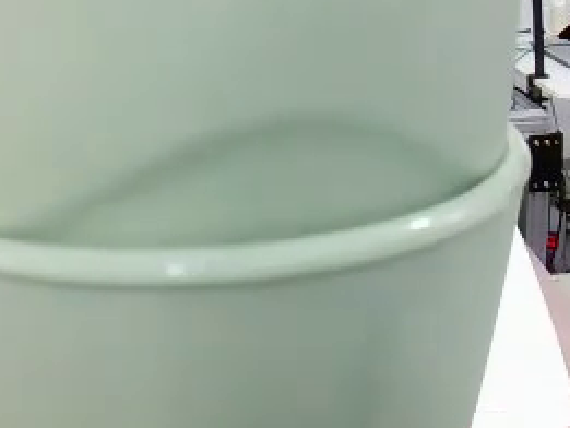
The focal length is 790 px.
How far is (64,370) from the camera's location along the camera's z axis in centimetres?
6.6

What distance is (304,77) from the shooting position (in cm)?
6.0

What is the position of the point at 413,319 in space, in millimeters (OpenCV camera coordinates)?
(12, 10, 73)

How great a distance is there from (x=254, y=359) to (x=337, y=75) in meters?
0.025

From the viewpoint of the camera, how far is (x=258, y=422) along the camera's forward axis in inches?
2.76

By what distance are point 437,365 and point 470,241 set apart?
1.4cm

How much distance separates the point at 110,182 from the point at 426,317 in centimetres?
3.3

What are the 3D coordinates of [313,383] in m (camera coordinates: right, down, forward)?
(0.003, 0.015, 0.070)

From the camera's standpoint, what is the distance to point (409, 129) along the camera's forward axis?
0.067 metres

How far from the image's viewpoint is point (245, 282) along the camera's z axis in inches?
2.49

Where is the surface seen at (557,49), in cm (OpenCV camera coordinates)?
(97.1, -56.4, 263.6)

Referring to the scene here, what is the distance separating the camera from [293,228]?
2.56 inches

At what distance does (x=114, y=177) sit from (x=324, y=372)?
0.026 meters

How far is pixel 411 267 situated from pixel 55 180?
31mm

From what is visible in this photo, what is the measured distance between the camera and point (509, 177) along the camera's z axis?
0.257 feet

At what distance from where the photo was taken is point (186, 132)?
60 millimetres

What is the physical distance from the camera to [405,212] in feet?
0.228
